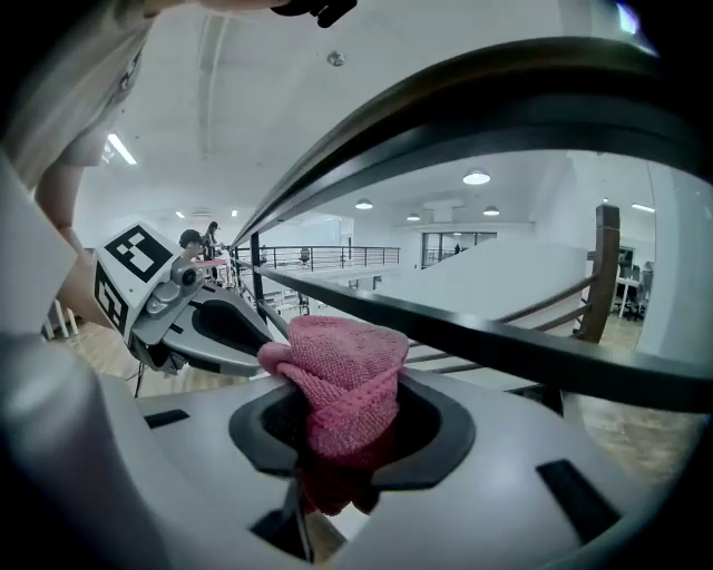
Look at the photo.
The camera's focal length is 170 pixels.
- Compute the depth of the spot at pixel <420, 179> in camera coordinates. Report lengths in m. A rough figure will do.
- about 4.6 m
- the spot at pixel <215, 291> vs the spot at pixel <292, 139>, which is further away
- the spot at pixel <292, 139>
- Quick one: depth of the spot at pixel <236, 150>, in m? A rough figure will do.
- about 2.8 m
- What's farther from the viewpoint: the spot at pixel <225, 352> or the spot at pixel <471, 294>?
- the spot at pixel <471, 294>
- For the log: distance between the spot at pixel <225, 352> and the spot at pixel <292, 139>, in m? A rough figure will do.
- about 4.5 m
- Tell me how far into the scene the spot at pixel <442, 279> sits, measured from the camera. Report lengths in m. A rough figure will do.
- about 1.6 m
